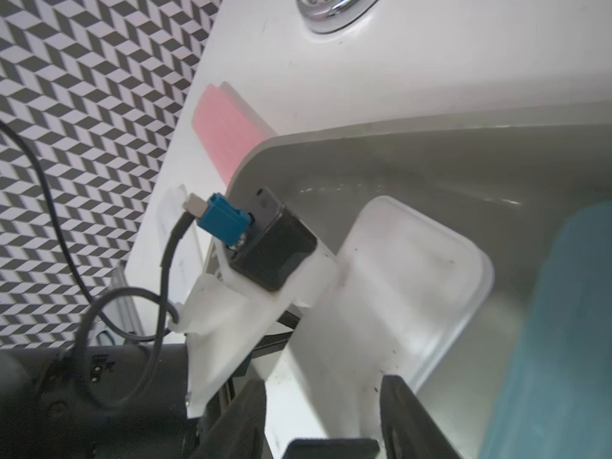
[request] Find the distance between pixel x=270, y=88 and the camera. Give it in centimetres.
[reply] Roughly 32.9 cm.
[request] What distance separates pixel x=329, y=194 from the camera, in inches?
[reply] Roughly 9.4 in.
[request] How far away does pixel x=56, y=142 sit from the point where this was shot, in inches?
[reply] Roughly 18.0 in.
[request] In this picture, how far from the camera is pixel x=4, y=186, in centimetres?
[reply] Roughly 44.0 cm.
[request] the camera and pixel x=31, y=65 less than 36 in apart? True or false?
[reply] True.
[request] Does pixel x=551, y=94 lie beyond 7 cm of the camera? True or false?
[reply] True.
